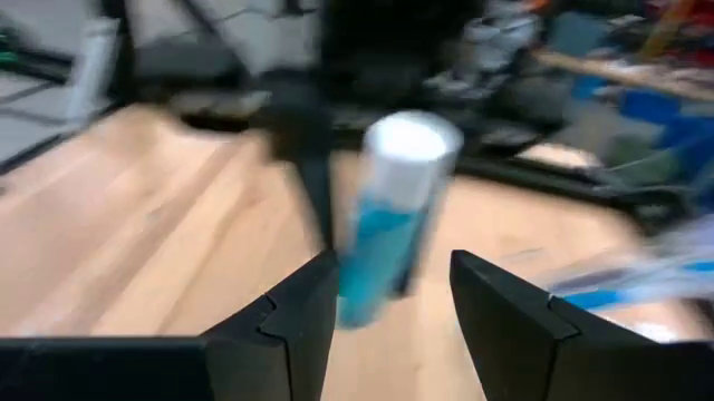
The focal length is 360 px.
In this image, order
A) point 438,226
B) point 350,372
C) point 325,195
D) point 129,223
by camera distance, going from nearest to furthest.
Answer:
point 325,195 → point 350,372 → point 129,223 → point 438,226

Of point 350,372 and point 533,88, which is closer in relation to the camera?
point 533,88

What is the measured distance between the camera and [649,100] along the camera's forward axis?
3235mm

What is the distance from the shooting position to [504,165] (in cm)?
53.3

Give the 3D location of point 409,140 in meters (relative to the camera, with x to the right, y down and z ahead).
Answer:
(0.014, -0.017, 0.099)

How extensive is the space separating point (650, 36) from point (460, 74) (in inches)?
39.95

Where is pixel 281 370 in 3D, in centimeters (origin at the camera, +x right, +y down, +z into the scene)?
(-1.2, 2.6, 5.5)

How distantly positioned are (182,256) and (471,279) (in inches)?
11.54

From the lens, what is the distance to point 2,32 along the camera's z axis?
0.524 m

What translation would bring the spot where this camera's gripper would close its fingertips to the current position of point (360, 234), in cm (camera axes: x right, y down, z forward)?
(-1.0, -0.8, 0.7)

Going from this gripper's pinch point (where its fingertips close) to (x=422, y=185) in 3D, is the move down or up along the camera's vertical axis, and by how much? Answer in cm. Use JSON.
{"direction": "up", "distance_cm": 2.3}

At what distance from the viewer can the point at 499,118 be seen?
0.542ft

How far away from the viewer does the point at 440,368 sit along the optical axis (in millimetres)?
277

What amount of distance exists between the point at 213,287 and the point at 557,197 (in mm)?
467

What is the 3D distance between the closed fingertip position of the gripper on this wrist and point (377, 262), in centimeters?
1.1

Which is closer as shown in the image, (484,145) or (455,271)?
(455,271)

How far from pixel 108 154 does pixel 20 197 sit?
0.097 meters

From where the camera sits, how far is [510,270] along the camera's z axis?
38.0cm

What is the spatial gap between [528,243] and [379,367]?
0.817 feet

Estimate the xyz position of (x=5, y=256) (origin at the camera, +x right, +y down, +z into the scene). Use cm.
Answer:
(-28.1, 4.3, 28.4)

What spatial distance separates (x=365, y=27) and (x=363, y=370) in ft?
0.751

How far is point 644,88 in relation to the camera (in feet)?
5.893

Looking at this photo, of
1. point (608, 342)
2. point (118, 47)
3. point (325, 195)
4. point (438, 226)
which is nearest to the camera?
point (608, 342)

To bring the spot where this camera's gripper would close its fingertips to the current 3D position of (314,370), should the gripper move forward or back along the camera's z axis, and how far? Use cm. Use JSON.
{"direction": "back", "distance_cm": 3.3}

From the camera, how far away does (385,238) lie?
112 millimetres

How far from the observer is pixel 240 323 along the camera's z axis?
6.2cm

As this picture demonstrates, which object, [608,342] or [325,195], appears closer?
[608,342]
